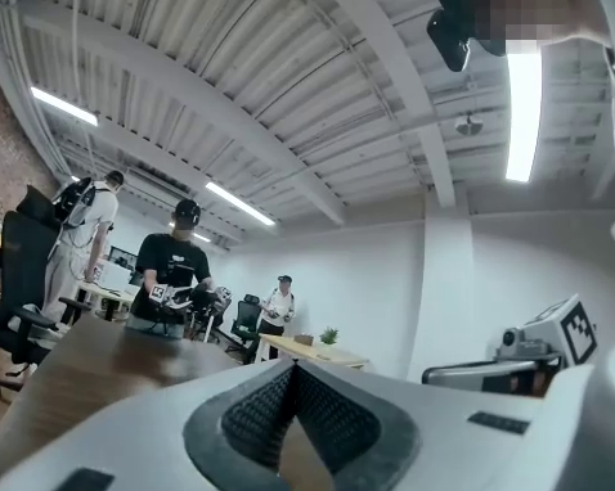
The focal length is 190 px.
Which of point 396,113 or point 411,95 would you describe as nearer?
point 411,95

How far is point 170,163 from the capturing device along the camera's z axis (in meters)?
2.702

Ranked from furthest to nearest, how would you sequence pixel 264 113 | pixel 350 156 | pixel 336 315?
pixel 336 315
pixel 350 156
pixel 264 113

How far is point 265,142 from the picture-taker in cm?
207.7

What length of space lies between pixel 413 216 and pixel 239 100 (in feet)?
8.343

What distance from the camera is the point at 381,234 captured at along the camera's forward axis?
8.946ft

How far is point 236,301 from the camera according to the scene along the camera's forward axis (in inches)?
169.93

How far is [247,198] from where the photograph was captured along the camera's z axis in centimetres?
367.8

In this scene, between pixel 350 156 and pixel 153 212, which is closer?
pixel 350 156

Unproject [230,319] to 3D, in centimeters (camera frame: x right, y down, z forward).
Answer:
(-179.1, 173.4, 415.2)

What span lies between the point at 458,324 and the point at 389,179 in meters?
1.914

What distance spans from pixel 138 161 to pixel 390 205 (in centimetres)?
458.0

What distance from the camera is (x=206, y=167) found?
2967 millimetres

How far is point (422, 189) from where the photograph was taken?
8.073 ft

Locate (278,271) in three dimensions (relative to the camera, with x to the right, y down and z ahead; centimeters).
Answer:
(-57.0, 52.1, 378.0)

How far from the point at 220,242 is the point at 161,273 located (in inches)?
177.64

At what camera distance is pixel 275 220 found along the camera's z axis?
4.315 meters

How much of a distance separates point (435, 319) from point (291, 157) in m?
2.463

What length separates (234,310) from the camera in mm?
4183

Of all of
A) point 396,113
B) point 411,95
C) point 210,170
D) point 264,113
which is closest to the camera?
point 411,95

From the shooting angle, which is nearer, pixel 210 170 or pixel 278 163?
pixel 278 163

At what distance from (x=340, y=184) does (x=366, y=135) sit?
36.17 inches

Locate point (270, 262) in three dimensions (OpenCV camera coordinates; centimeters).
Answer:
(-77.0, 36.3, 402.2)
